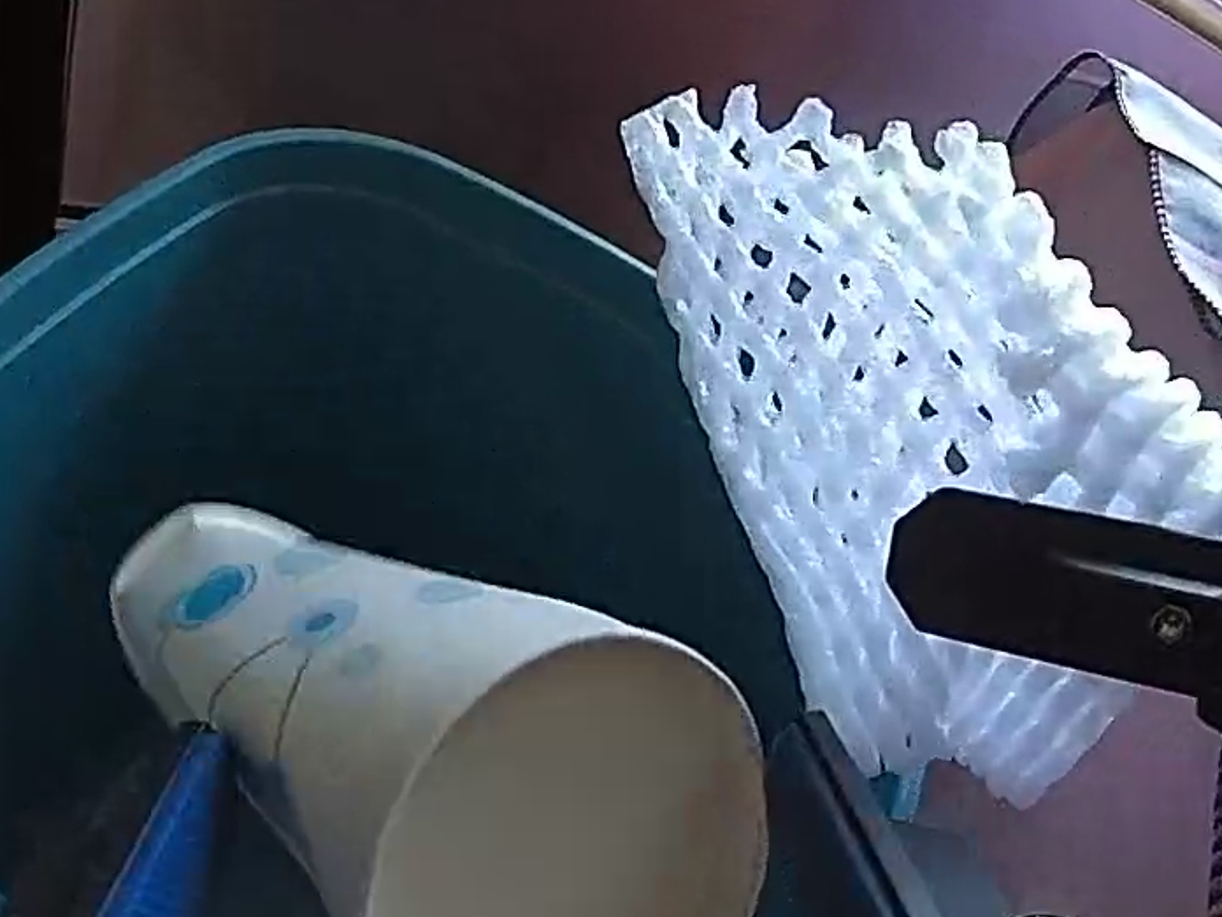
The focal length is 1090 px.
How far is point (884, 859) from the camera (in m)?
0.09
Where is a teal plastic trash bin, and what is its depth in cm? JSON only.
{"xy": [357, 338], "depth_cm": 26.8}
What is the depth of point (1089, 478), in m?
0.12
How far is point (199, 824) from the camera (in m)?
0.11
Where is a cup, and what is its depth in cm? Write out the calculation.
Position in the image: (511, 789)
Edge pixels: (297, 857), (625, 624)
Span in the image = sqrt((625 - 297)^2 + (857 - 624)^2) = 402 px
Actual span: about 4.2 cm
Distance from the camera = focal length * actual span / span in the image = 1090 * 4.2 / 402 = 11.4 cm
